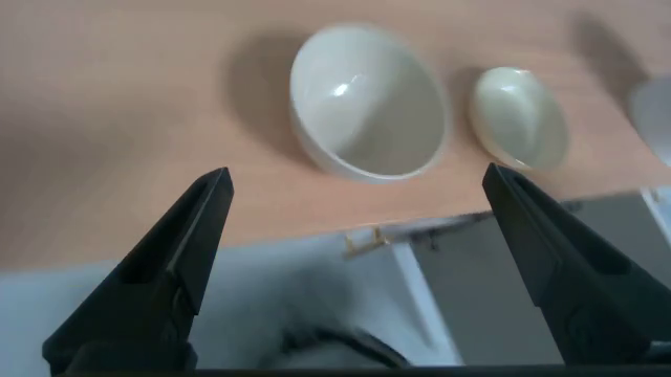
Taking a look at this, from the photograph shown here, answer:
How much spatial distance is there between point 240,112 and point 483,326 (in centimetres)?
86.7

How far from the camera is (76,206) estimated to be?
23.3cm

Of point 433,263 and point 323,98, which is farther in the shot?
point 433,263

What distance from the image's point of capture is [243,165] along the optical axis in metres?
0.29

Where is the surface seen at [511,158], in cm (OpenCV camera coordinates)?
(20.1, -3.9, 38.7)

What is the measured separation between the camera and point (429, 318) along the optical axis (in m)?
1.17

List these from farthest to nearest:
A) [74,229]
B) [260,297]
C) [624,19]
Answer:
[260,297] > [624,19] > [74,229]

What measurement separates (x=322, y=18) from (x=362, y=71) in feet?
0.39

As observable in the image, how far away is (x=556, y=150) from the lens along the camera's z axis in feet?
1.39

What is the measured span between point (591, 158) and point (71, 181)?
23.61 inches

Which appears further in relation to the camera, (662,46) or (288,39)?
(662,46)

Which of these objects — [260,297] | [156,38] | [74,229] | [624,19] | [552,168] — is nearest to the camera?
[74,229]

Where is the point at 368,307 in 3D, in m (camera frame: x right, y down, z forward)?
(0.107, 0.371, 1.099)

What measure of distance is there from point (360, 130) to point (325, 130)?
0.04 meters

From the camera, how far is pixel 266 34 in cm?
35.6

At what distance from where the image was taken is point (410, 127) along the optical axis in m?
0.33

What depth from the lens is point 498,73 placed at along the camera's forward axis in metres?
0.43

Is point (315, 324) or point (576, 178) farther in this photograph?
point (315, 324)

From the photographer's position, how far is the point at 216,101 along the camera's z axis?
303 millimetres

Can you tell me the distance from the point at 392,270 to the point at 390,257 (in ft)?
0.15

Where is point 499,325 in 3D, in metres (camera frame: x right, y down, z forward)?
(0.410, 0.331, 0.841)

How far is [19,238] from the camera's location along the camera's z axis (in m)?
0.21

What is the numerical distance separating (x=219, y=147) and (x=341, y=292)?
34.41 inches
